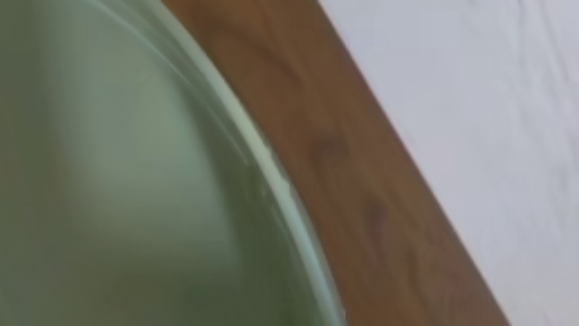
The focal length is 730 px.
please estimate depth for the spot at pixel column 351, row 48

Roughly 0.573 m.

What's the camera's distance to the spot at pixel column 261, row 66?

Roughly 0.486 m.

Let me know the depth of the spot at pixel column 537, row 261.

Roughly 0.720 m.

